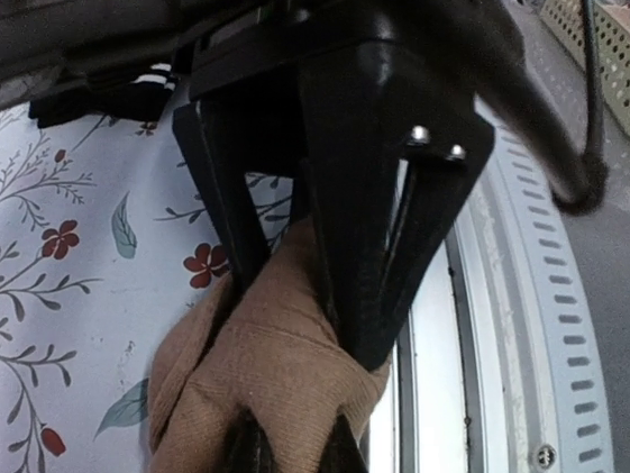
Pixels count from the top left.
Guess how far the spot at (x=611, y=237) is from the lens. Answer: Somewhere near 19.9 centimetres.
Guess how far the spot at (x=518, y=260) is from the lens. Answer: Somewhere near 17.0 centimetres.
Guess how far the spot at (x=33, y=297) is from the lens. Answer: Somewhere near 11.5 centimetres.
